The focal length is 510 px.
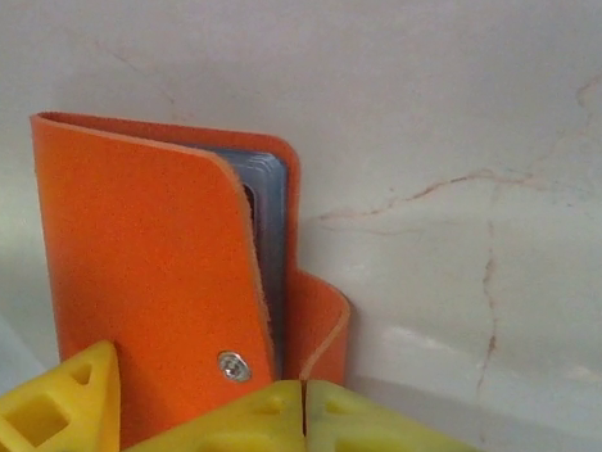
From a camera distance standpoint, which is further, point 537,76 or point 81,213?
point 81,213

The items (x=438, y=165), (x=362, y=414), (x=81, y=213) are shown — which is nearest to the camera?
(x=362, y=414)

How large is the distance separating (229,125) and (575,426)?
96 millimetres

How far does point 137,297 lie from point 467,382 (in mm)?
77

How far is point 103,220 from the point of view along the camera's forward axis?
0.12 metres

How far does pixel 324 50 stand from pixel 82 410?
0.09 metres

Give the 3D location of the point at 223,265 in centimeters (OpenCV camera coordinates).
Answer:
(-1.5, 0.8, 10.1)

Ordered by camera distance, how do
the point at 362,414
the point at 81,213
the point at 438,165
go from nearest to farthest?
the point at 362,414 → the point at 438,165 → the point at 81,213

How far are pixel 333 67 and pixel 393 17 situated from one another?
0.049 feet

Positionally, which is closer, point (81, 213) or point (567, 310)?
point (567, 310)

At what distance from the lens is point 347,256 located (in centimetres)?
11.1

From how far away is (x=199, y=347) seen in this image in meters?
0.11

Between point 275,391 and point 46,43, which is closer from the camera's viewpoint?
point 275,391

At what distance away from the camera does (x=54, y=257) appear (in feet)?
0.44

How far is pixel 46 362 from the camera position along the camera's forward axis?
16.6 cm

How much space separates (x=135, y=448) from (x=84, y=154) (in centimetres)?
7.0

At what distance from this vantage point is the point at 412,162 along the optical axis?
100mm

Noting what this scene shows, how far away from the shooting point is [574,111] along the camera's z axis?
8.6 centimetres

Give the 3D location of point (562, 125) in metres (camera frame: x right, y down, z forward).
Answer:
(0.046, -0.018, 0.088)

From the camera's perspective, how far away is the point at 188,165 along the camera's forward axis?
9.7 centimetres

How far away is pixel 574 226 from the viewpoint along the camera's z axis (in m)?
0.09

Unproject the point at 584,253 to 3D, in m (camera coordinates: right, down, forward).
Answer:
(0.052, 0.005, 0.092)
